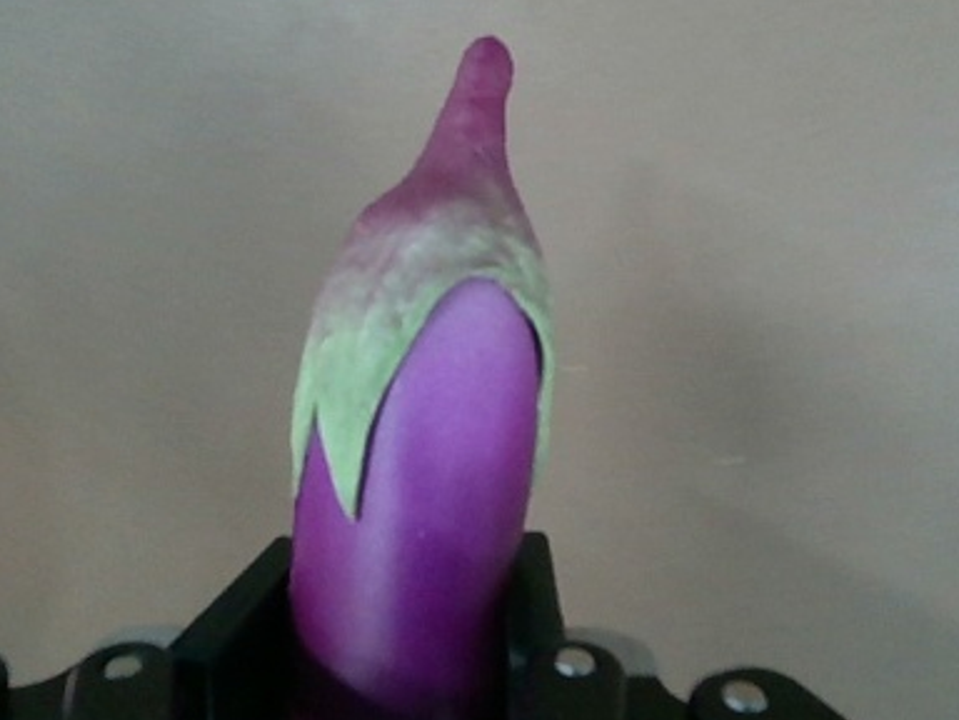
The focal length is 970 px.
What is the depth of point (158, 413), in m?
0.282
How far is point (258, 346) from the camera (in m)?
0.275
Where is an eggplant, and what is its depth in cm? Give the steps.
Pixel: (423, 386)
Opposite edges: (293, 434), (537, 459)
Span in the image = sqrt((537 - 293)**2 + (459 - 434)**2) = 245 px
Actual span ~ 3.2 cm
Depth = focal length * actual span / span in the image = 970 * 3.2 / 245 = 12.7 cm
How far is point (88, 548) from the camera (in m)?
0.290
